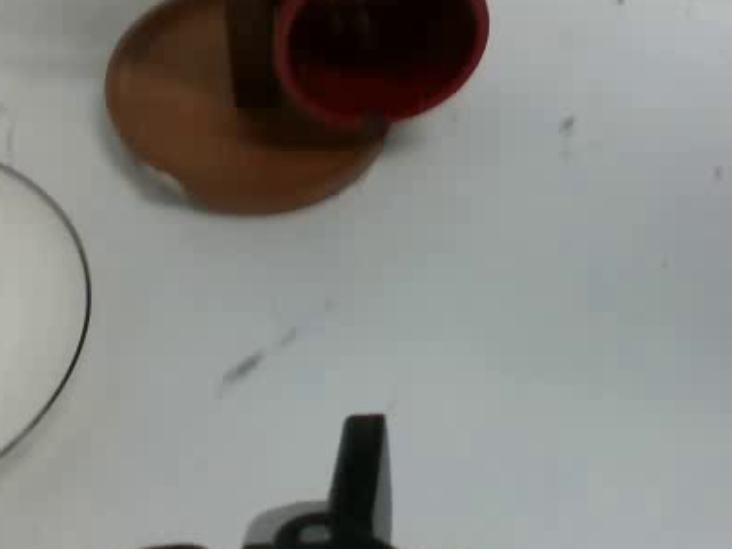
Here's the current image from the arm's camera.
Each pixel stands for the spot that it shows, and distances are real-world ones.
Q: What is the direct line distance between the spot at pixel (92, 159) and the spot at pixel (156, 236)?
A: approx. 5.7 centimeters
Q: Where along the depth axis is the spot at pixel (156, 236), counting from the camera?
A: approx. 53.4 centimeters
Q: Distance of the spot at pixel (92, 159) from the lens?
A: approx. 55.8 centimeters
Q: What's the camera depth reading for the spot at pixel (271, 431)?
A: approx. 48.1 centimeters
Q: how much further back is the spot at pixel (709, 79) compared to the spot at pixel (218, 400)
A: approx. 11.3 centimeters
